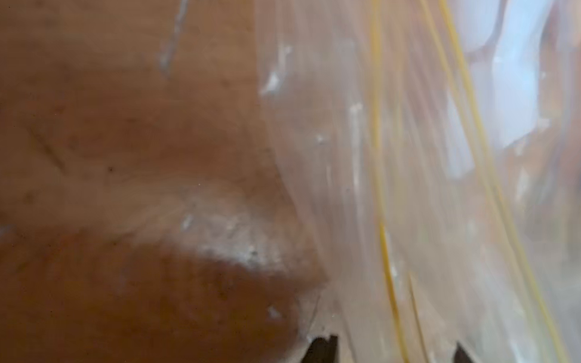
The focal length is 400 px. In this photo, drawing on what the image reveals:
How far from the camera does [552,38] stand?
4.60 inches

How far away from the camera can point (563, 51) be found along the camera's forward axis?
12.2 centimetres

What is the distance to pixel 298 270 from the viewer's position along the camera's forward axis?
0.10 m

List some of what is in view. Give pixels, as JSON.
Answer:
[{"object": "resealable bag", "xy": [467, 157]}]

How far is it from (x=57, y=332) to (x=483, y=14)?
0.12 metres

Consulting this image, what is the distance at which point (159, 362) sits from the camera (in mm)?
92

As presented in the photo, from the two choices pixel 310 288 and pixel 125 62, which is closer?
pixel 125 62

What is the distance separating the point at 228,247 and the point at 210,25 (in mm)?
42

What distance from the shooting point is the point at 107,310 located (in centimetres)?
8.5

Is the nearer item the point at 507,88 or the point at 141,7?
the point at 141,7

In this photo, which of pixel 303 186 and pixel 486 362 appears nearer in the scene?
pixel 303 186

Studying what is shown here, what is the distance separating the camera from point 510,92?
4.40 inches

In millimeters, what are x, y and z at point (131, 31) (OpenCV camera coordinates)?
(-25, -24, 74)

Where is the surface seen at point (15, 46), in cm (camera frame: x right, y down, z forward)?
(-3.8, -1.9, 6.9)

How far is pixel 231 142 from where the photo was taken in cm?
8.6

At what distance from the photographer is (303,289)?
0.336ft

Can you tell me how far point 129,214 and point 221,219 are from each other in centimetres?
1.6
